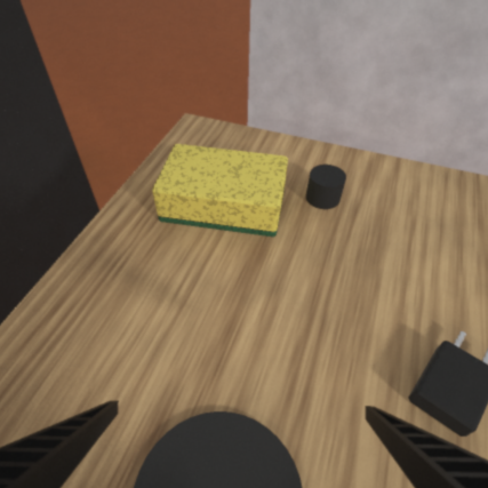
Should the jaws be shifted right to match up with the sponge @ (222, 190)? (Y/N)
N
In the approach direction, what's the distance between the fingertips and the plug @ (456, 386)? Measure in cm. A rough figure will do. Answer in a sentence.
In the gripper's forward direction, the gap from the tips to the plug @ (456, 386) measures 7 cm.
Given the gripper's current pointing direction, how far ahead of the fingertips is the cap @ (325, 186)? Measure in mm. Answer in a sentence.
Projected onto the approach axis, the distance from the fingertips to the cap @ (325, 186) comes to 168 mm.
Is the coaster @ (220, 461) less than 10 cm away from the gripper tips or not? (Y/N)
Y
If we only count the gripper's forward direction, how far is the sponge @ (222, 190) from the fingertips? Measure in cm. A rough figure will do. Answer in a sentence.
Only counting the approach direction, the sponge @ (222, 190) is forward of the fingertip plane by 15 cm.
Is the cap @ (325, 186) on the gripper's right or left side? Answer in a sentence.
From the hand's current position, the cap @ (325, 186) is to the right.
